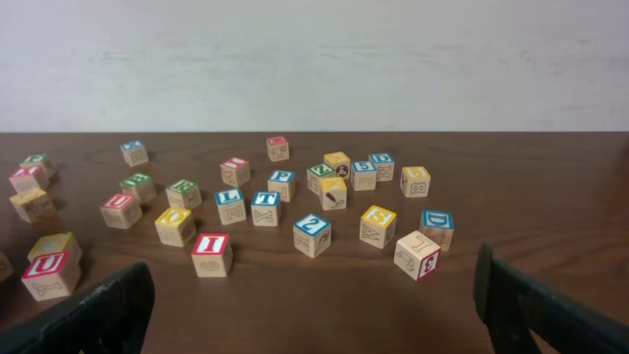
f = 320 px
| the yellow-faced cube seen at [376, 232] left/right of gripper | right |
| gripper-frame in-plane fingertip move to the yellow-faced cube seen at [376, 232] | right: 7 cm and down: 13 cm |
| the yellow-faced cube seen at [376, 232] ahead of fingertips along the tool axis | 21 cm |
